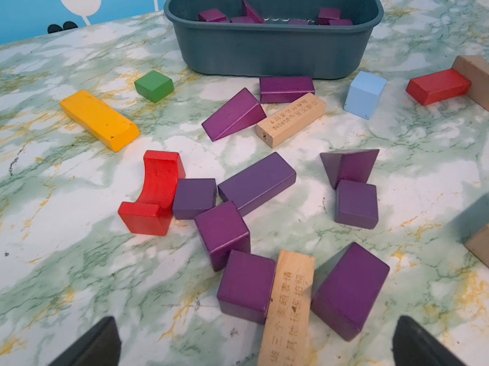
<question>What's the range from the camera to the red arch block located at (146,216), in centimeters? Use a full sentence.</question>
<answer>Along the camera's viewing axis, the red arch block located at (146,216) is 19.5 cm out.</answer>
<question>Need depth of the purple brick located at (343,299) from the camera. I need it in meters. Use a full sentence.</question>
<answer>From the lens, the purple brick located at (343,299) is about 0.167 m away.</answer>
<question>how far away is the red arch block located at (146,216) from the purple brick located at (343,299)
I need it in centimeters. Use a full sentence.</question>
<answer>The purple brick located at (343,299) and the red arch block located at (146,216) are 13.7 cm apart.</answer>
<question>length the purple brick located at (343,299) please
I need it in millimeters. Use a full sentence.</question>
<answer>At full length, the purple brick located at (343,299) measures close to 55 mm.</answer>
